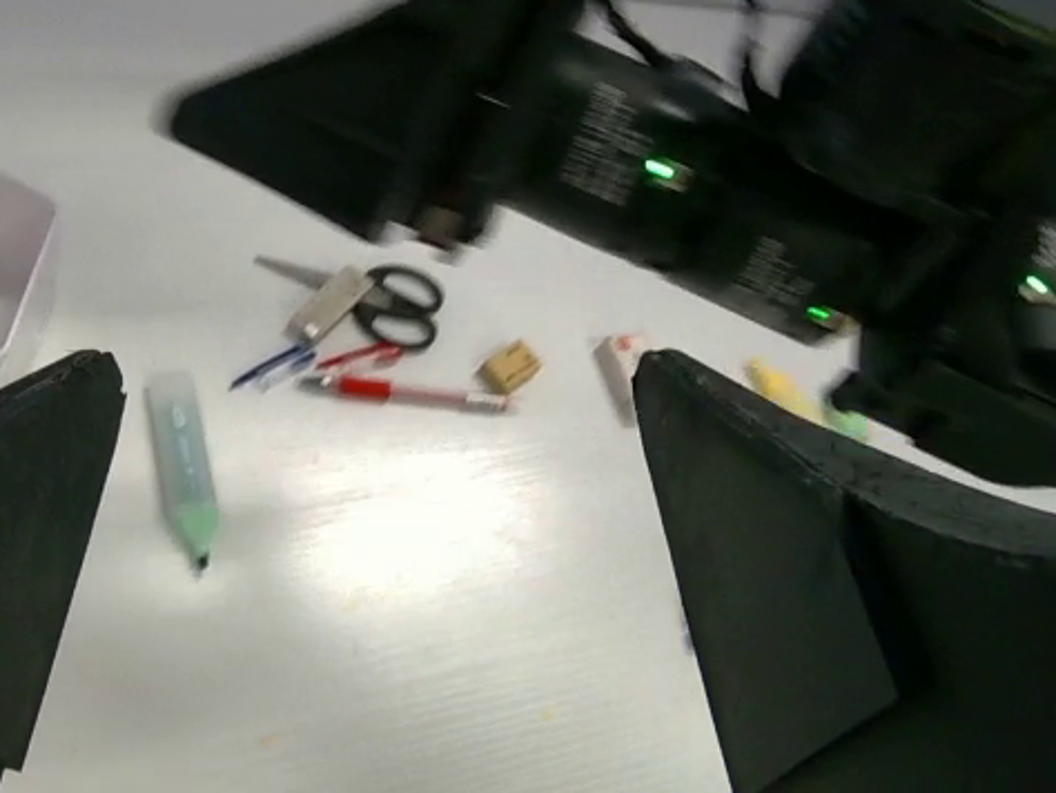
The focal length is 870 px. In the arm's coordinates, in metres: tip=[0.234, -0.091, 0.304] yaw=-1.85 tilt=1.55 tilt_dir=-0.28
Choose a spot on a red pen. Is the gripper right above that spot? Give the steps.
Red pen: pixel (341, 386)
Where the gripper would land: (192, 711)
Error right in the picture ≈ 0.055 m
Error up in the picture ≈ 0.166 m
Picture right, in the arm's axes = (cos(yaw), sin(yaw)) = (cos(-1.85), sin(-1.85)) = (-0.276, -0.961)
Picture up, in the arm's axes = (-sin(yaw), cos(yaw)) = (0.961, -0.276)
Move = error right × picture right + error up × picture up = 0.055 × (-0.276, -0.961) + 0.166 × (0.961, -0.276) = (0.144, -0.099) m
Target = tip + move = (0.234, -0.091) + (0.144, -0.099) = (0.378, -0.190) m
Distance to move = √(0.144² + (-0.099)²) = 0.175 m
Lined up (within 0.02 m)? 0.175 ≥ 0.02, so no
